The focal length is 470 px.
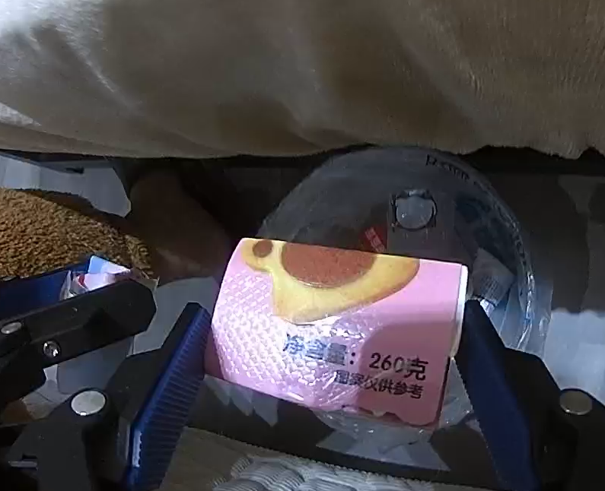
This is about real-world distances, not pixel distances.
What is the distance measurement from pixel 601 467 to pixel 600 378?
1.492 feet

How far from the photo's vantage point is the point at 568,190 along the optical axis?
0.44 metres

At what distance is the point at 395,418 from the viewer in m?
0.10

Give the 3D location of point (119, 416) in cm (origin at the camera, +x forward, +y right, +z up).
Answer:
(7.7, -3.3, -3.2)

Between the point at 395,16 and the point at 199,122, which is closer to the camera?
the point at 395,16

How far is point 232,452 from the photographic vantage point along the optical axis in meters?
0.42

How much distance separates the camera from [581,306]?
0.42 metres

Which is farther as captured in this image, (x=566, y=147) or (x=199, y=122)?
(x=199, y=122)

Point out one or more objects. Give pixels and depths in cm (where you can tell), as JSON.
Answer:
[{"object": "bin", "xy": [495, 240]}, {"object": "pink snack packet", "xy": [334, 339], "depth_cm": 10.8}]

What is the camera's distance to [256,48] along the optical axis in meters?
0.12

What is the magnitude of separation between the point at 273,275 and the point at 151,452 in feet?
0.18

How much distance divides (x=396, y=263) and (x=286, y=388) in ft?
0.13

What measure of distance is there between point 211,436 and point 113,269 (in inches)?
13.18

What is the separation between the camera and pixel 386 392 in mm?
102

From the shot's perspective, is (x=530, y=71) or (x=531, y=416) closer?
(x=531, y=416)

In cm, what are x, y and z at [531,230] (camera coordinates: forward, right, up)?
(45.2, 24.1, 1.2)

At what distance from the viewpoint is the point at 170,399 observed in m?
0.09

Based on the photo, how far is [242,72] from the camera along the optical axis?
5.47 inches
